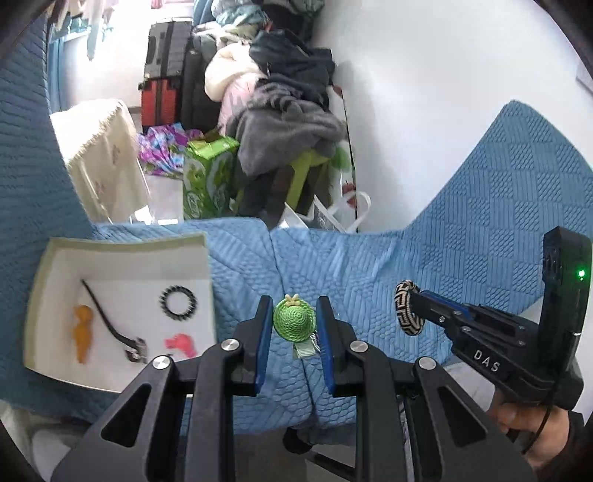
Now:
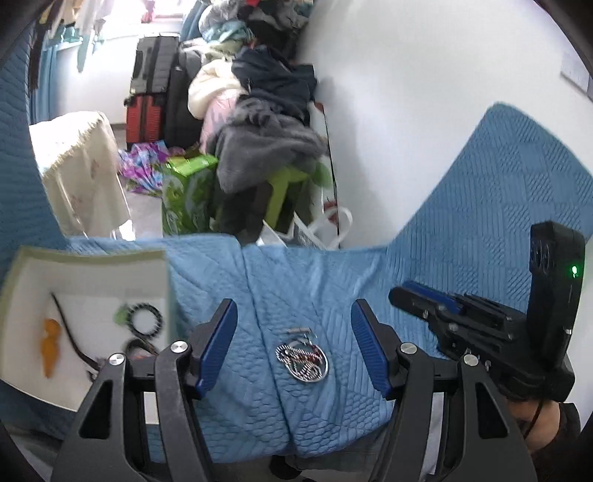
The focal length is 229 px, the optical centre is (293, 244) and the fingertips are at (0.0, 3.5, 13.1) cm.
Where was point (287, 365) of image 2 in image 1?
[313, 340]
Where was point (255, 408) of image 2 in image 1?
[283, 380]
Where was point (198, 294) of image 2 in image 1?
[229, 275]
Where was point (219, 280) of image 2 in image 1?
[249, 261]
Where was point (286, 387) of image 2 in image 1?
[311, 361]
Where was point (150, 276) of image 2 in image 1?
[187, 261]
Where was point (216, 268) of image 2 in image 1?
[245, 250]
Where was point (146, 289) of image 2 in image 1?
[181, 273]
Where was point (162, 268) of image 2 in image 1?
[201, 254]
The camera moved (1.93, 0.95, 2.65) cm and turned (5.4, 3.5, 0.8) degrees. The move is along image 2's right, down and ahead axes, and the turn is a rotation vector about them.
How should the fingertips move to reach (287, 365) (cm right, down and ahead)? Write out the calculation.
Match in image 1: (313, 340)
Lens distortion: too large to triangulate
Depth by eye ≈ 27.3 cm
Right of the camera ≈ -0.8 cm
Down from the camera ≈ 16.1 cm
Offset = (right, down, depth) - fingertips = (-0.8, 16.1, 27.3) - (0.0, 3.5, 13.1) = (-0.8, 12.6, 14.2) cm
Between the fingers? no
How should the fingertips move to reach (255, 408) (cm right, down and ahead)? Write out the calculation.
Match in image 1: (283, 380)
Lens distortion: too large to triangulate
Depth by eye ≈ 22.0 cm
Right of the camera ≈ -4.6 cm
Down from the camera ≈ 19.8 cm
Offset = (right, down, depth) - fingertips = (-4.6, 19.8, 22.0) - (0.0, 3.5, 13.1) = (-4.6, 16.3, 8.9) cm
Between the fingers? no
